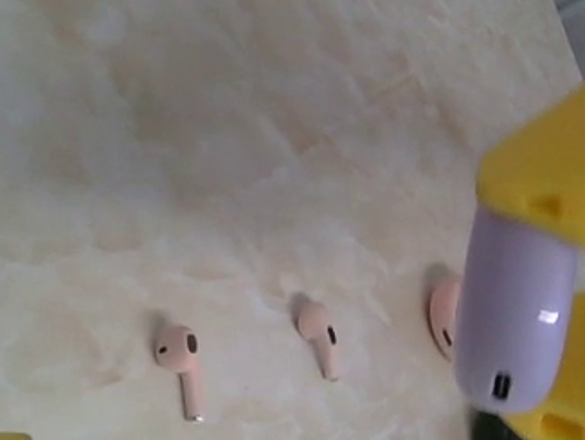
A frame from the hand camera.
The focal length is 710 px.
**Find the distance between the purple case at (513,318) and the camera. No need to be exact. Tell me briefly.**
Somewhere near 13 centimeters.

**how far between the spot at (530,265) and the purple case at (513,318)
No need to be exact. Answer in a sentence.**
It comes to 1 centimeter.

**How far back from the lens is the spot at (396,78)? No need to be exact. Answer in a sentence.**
It's roughly 44 centimeters from the lens.

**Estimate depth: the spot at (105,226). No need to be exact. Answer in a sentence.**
It's about 24 centimeters away.

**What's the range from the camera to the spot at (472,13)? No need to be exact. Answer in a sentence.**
The camera is 57 centimeters from the spot at (472,13).

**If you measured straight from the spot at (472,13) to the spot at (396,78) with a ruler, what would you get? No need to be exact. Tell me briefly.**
About 17 centimeters.

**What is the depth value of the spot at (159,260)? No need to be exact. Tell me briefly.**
Roughly 26 centimeters from the viewpoint.

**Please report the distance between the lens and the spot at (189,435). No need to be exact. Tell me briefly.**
About 24 centimeters.

